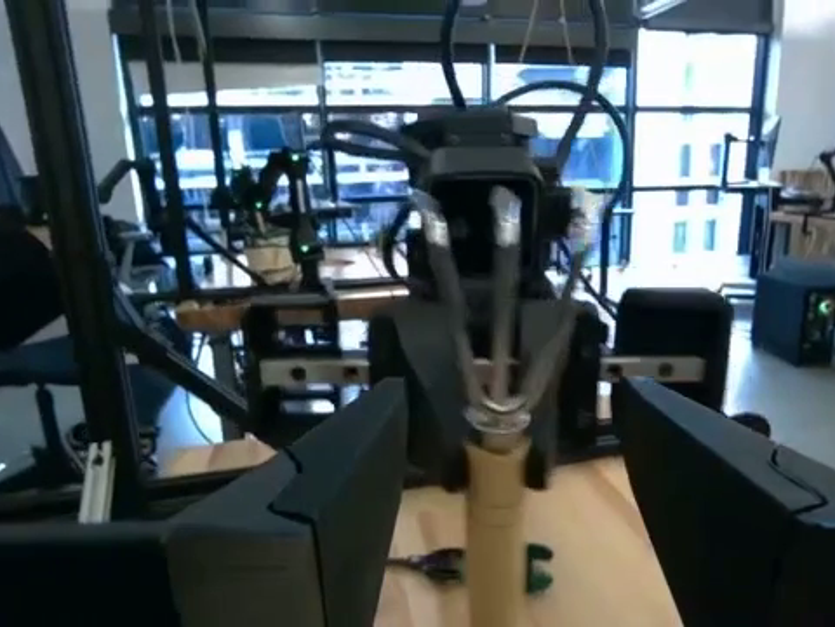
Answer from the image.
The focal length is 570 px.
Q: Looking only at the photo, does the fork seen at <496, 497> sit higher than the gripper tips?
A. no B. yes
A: A
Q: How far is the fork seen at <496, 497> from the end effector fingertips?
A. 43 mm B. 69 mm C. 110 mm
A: A
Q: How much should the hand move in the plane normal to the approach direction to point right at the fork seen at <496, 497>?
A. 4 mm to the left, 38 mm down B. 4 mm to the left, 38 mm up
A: A
